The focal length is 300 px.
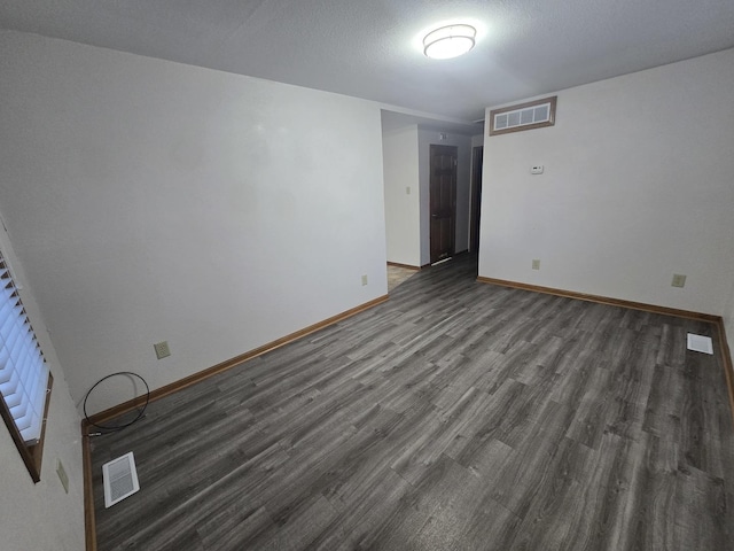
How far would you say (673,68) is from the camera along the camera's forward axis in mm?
2688

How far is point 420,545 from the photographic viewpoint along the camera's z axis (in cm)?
125

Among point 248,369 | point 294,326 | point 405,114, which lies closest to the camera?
point 248,369

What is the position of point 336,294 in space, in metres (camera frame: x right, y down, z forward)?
(-0.34, 0.21, 3.39)

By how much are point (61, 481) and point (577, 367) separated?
307 cm

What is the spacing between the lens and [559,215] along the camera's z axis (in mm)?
3594

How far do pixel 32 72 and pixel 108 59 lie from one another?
0.38 metres

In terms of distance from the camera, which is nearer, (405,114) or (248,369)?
(248,369)

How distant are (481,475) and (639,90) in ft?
12.0

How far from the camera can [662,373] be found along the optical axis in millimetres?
2205

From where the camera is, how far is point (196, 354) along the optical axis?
2.44 m

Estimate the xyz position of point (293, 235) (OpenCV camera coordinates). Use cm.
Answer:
(-70, -37, 287)

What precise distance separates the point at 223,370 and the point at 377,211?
7.62ft

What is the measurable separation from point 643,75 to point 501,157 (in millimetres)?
1414

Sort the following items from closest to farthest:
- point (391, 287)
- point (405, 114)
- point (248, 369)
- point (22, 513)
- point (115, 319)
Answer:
1. point (22, 513)
2. point (115, 319)
3. point (248, 369)
4. point (405, 114)
5. point (391, 287)

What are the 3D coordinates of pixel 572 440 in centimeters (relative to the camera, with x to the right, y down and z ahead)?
(115, 92, 171)

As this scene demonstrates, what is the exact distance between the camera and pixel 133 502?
1521 millimetres

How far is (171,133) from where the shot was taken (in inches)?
83.0

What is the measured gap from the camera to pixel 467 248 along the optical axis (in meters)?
6.34

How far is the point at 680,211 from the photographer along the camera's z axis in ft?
9.38

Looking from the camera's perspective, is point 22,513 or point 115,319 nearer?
point 22,513

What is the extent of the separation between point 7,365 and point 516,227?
4.45 metres

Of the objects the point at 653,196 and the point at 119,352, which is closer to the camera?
the point at 119,352
